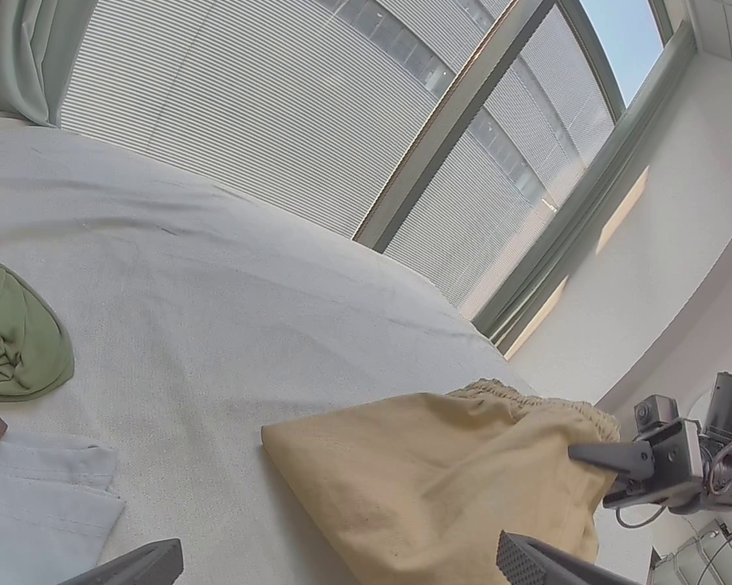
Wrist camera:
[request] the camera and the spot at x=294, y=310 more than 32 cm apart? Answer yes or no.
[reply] yes
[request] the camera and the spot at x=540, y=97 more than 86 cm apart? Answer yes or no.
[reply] yes
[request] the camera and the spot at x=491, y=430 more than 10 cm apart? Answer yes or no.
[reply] yes
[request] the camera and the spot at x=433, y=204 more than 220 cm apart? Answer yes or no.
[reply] no
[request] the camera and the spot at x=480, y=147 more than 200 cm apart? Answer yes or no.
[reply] no
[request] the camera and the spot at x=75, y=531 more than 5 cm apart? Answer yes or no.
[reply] yes
